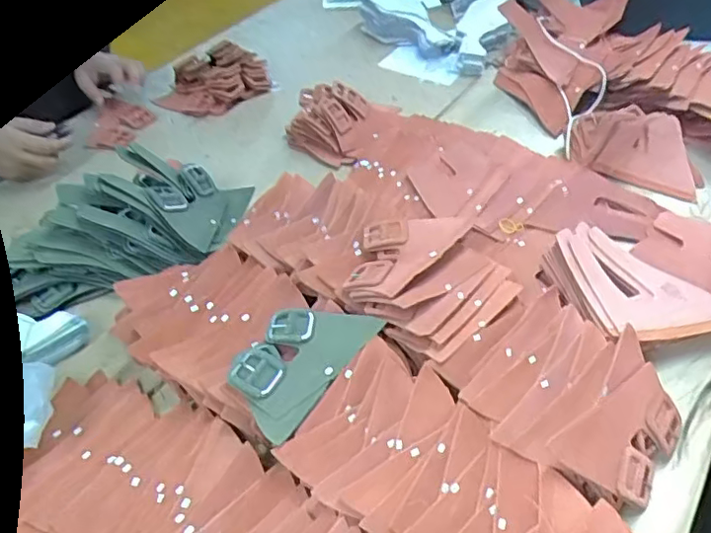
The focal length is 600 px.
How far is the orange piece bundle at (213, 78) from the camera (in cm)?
103.8
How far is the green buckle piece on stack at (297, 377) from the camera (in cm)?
61.4
